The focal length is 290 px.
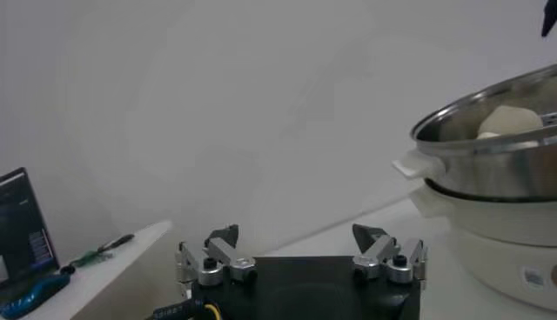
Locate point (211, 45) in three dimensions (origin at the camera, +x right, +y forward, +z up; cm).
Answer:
(-16.9, 68.8, 28.2)

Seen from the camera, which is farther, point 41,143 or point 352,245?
point 41,143

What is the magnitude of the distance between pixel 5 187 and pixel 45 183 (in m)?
0.145

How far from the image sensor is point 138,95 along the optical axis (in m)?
0.723

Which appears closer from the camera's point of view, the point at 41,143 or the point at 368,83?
the point at 368,83

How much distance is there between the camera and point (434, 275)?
1.438 ft

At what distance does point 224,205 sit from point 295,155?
23.2cm

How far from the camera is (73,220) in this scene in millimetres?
810

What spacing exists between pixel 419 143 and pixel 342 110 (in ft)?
1.104

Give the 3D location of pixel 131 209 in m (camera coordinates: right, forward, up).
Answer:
(-0.413, 0.787, -0.128)

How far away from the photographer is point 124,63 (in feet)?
2.331

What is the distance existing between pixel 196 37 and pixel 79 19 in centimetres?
29.8

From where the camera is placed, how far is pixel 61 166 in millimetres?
779

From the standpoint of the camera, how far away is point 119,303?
860 millimetres

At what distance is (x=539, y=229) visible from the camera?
11.12 inches

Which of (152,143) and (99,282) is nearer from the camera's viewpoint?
(99,282)

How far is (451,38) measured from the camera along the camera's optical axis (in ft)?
2.129

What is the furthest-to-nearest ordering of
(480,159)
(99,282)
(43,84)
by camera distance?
(43,84) > (99,282) > (480,159)

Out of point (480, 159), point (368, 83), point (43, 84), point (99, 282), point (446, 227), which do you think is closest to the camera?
point (480, 159)

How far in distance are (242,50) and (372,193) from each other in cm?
47.8

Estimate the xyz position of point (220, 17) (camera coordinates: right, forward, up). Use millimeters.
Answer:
(-144, 675, 344)

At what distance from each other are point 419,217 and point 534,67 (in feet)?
1.451

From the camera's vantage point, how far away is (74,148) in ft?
2.509
